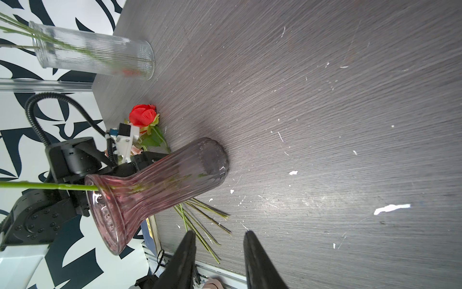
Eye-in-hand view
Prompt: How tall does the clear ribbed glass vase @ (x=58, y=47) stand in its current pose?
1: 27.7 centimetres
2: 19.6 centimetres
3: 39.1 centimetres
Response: 2

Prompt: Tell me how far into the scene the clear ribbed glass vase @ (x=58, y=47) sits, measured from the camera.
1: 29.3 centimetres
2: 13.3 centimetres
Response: 1

